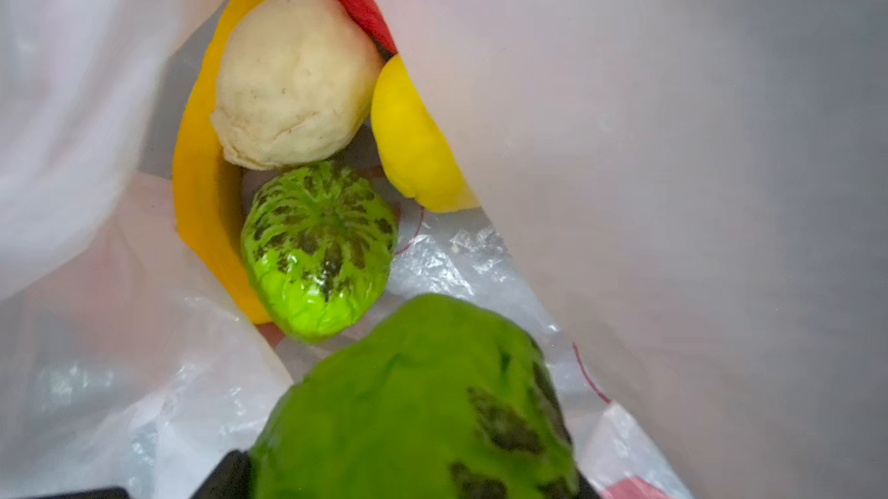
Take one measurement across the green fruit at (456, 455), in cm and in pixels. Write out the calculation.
True size ≈ 5.9 cm
Edge pixels: (250, 455), (571, 455)
Apparent size = 571 - 250 = 321 px
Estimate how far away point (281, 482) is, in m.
0.075
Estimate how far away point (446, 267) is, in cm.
22.5
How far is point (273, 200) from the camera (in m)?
0.186
